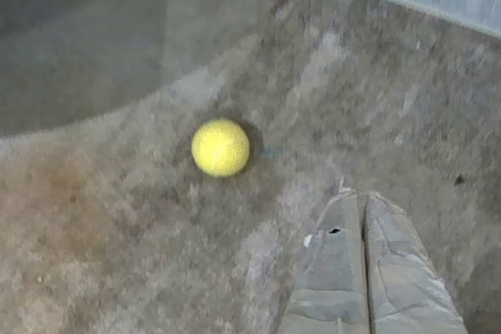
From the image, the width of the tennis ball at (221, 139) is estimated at 6.5 centimeters.
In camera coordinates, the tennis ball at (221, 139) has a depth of 59.4 centimeters.
